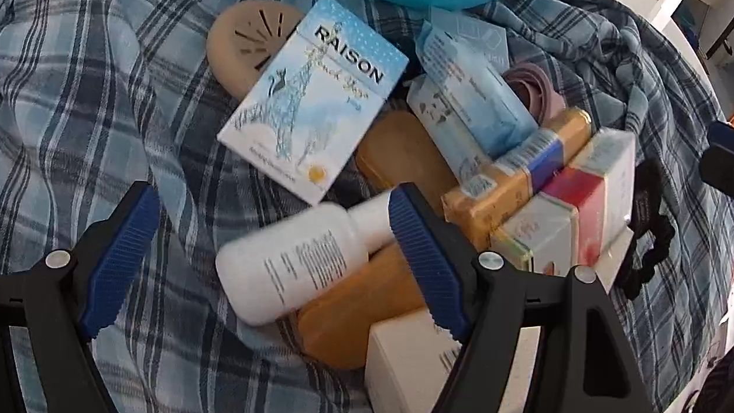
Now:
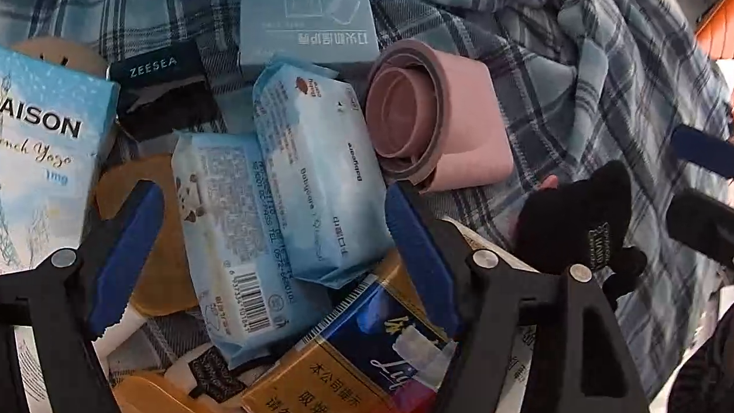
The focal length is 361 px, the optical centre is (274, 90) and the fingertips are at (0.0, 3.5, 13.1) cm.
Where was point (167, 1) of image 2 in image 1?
[365, 6]
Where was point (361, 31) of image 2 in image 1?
[500, 56]
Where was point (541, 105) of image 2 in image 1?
[601, 125]
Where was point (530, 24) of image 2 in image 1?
[597, 73]
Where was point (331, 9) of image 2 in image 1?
[485, 36]
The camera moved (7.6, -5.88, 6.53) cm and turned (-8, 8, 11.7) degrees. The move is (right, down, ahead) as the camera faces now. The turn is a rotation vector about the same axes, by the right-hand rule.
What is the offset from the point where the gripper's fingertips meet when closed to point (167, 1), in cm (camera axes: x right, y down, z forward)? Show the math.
Same point in image 1: (365, 6)
Lens distortion: too large to triangulate
Depth by eye: about 19.2 cm
Right of the camera: about -6.0 cm
Down from the camera: about -5.0 cm
Offset = (right, down, depth) - fingertips = (-6.0, -5.0, 19.2) - (0.0, 3.5, 13.1) = (-6.0, -8.5, 6.1) cm
Between the fingers? no
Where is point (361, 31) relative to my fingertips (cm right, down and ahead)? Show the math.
Same point in image 1: (500, 56)
Lens distortion: too large to triangulate
Depth by eye: about 16.2 cm
Right of the camera = (x - centre x) * depth / focal length = (361 - 274) * 16.2 / 361 = 3.9 cm
Down from the camera = (y - centre y) * depth / focal length = (31 - 90) * 16.2 / 361 = -2.6 cm
Offset = (right, down, depth) - fingertips = (3.9, -2.6, 16.2) - (0.0, 3.5, 13.1) = (3.9, -6.1, 3.1) cm
Between the fingers? no
